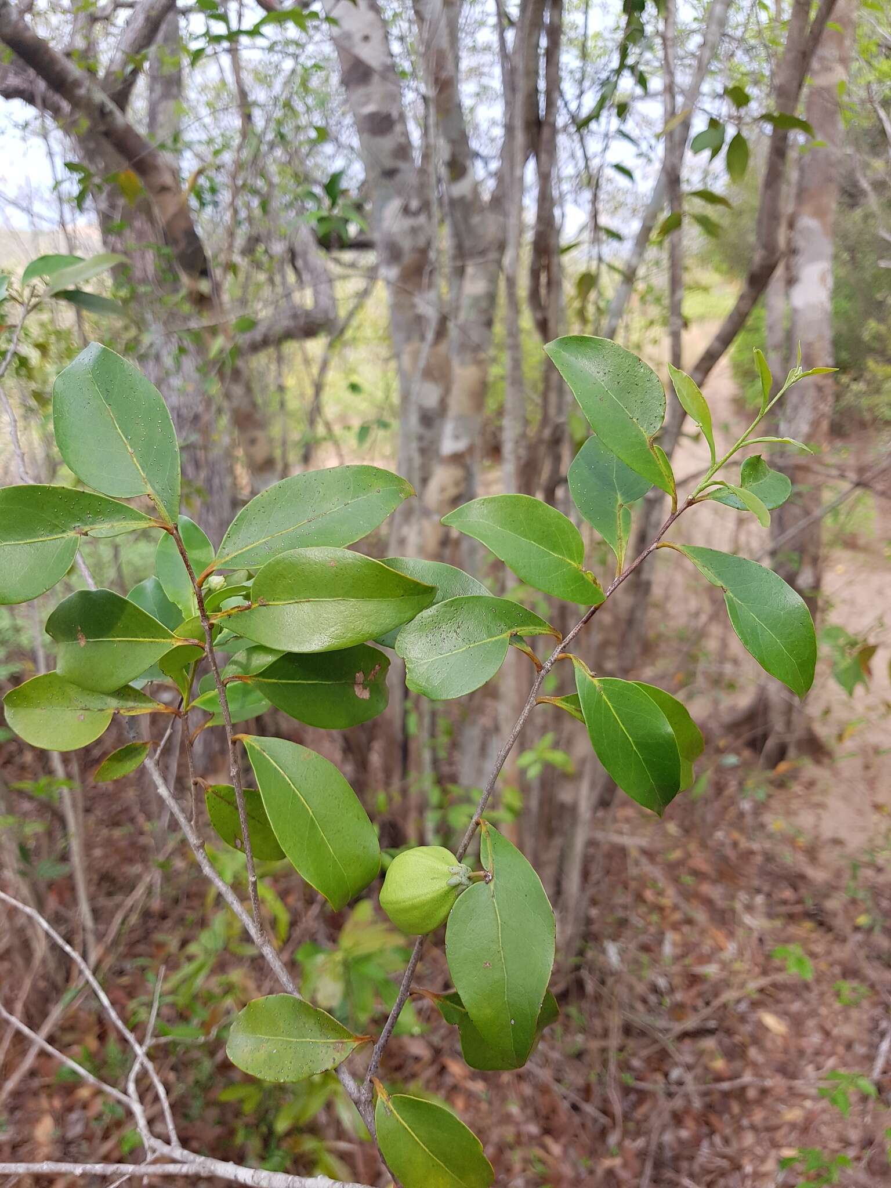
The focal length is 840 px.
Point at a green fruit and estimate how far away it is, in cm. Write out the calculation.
Pixel: (422, 887)
Opposite edges: (394, 923), (451, 853)
Size in pixels = sqrt((451 - 394)^2 + (923 - 853)^2) = 90 px
True size: about 2.5 cm
Depth = focal length * true size / size in pixels = 840 * 2.5 / 90 = 23.3 cm
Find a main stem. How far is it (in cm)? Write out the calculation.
Pixel: (496, 771)
Opposite edges: (362, 1094), (690, 496)
Size in pixels = sqrt((690 - 362)^2 + (1094 - 496)^2) = 682 px
True size: about 19.9 cm
Depth = focal length * true size / size in pixels = 840 * 19.9 / 682 = 24.5 cm
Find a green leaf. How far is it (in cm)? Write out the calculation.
Pixel: (503, 947)
Opposite edges: (486, 821), (510, 1066)
Size in pixels = sqrt((510 - 486)^2 + (1066 - 821)^2) = 246 px
True size: about 6.8 cm
Depth = focal length * true size / size in pixels = 840 * 6.8 / 246 = 23.2 cm
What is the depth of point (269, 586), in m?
0.233
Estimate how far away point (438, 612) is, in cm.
24.0
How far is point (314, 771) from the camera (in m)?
0.257
